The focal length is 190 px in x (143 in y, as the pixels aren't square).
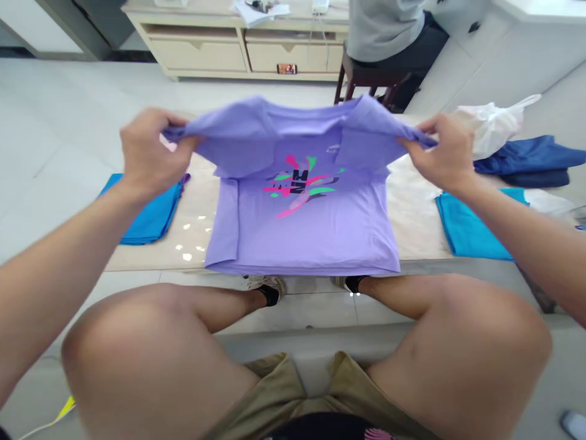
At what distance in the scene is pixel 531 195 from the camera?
0.47 meters

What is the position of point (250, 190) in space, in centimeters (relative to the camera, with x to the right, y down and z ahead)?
(-11.0, -10.6, 52.4)

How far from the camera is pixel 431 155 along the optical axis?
0.26 metres

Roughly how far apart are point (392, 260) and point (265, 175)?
1.379ft

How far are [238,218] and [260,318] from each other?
23.52 inches

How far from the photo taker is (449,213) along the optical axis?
44.2 cm

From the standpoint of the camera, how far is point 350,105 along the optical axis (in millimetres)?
270

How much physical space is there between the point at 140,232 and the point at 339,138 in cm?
49.1

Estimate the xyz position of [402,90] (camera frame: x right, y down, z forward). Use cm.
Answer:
(55.9, -87.1, 91.6)

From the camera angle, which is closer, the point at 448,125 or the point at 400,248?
the point at 448,125

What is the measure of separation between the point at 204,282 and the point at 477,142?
3.605 ft

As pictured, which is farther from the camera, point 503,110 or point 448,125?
point 503,110

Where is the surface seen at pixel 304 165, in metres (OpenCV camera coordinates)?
(0.034, -0.186, 0.491)

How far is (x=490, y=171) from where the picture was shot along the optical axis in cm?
49.9

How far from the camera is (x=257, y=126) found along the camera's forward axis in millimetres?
284

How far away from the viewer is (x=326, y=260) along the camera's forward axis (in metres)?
0.42

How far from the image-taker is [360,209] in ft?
1.57

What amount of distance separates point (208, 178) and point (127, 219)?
298 millimetres

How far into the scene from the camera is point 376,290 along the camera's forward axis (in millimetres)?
480

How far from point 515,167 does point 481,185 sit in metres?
0.46
